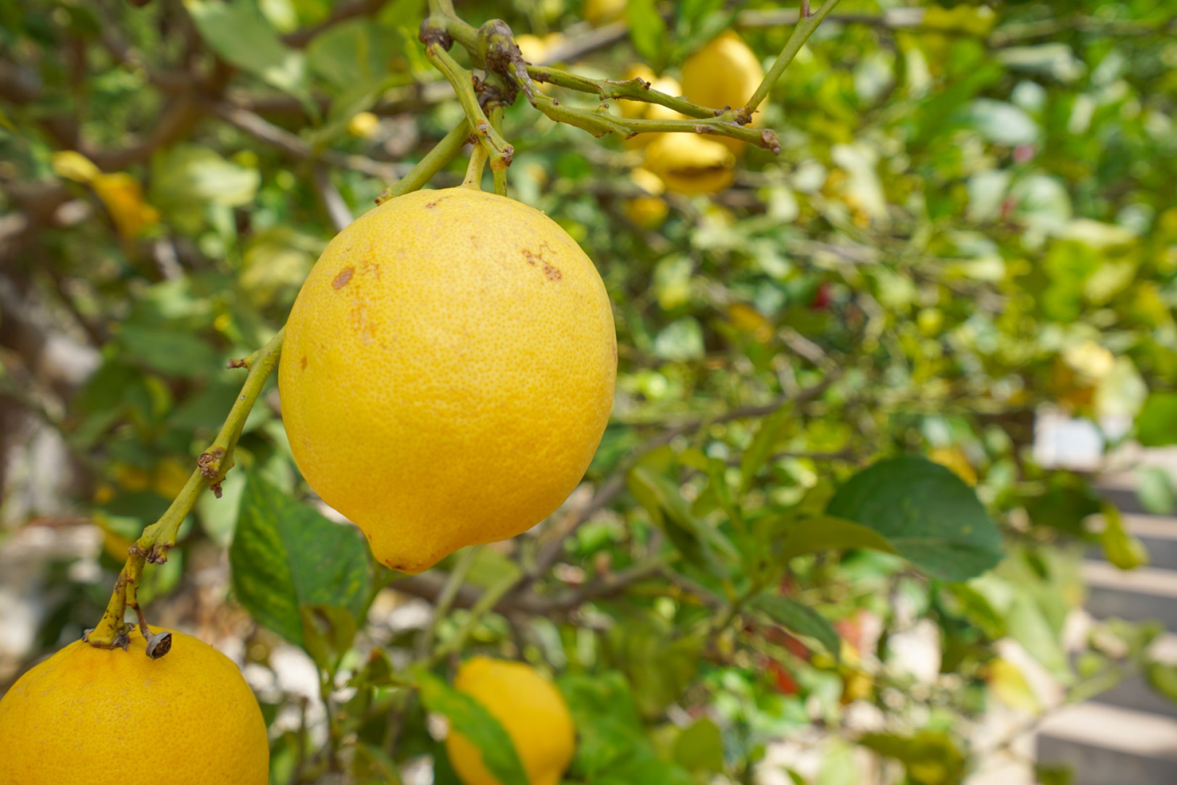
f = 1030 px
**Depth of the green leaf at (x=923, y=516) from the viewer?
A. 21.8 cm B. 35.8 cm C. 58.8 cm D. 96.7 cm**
B.

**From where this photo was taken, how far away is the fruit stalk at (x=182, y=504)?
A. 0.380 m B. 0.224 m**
B.

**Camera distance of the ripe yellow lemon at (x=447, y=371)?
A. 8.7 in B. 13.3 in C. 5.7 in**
A.

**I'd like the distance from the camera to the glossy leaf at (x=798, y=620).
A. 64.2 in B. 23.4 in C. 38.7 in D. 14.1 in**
D.

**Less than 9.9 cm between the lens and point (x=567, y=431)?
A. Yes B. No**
B.

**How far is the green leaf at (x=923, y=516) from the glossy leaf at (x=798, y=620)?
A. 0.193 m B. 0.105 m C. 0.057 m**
C.

